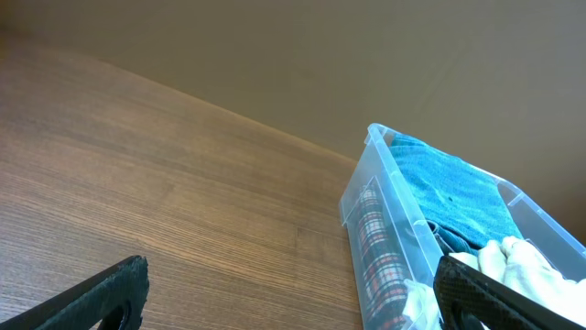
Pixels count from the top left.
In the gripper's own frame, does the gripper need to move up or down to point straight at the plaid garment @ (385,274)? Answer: down
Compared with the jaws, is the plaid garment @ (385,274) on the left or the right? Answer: right
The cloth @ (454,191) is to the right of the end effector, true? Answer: yes
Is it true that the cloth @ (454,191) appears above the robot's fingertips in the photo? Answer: yes
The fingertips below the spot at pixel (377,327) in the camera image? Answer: no
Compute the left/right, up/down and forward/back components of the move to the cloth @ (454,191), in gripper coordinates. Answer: 22.2 cm to the right, 13.8 cm down, 28.1 cm forward
